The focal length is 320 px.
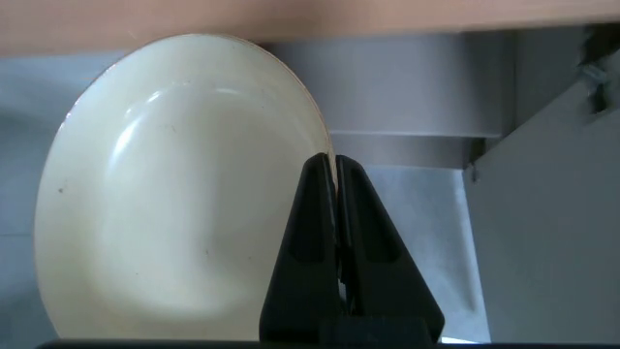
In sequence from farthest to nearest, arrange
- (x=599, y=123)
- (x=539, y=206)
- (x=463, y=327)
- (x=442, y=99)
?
(x=463, y=327)
(x=442, y=99)
(x=539, y=206)
(x=599, y=123)

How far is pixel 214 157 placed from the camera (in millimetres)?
172

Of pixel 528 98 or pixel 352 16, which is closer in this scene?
pixel 352 16

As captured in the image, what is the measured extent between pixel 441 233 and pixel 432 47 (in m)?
0.509

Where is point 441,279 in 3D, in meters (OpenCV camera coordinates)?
(0.349, 0.283, 0.836)

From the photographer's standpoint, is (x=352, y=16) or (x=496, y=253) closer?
(x=352, y=16)

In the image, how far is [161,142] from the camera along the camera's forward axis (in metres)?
0.176

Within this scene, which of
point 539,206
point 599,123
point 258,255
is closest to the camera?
point 258,255

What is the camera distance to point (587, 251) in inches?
11.33

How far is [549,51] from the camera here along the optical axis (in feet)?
1.178

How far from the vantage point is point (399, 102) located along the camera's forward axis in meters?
0.544

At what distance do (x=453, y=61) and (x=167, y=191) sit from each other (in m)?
0.515

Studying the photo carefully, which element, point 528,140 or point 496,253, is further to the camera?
point 496,253

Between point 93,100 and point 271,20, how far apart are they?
11.5cm

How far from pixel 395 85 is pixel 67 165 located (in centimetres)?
49.5

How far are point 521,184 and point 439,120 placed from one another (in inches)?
6.12

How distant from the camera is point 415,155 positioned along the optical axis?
799 millimetres

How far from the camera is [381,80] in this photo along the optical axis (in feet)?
1.829

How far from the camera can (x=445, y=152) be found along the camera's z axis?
0.778m

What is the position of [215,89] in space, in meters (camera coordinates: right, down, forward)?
(-0.050, -0.044, 0.169)

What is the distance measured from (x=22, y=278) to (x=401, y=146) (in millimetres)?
848

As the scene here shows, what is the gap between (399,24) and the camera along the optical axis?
18.3cm

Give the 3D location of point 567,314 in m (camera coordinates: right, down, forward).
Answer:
(0.272, 0.150, 0.332)
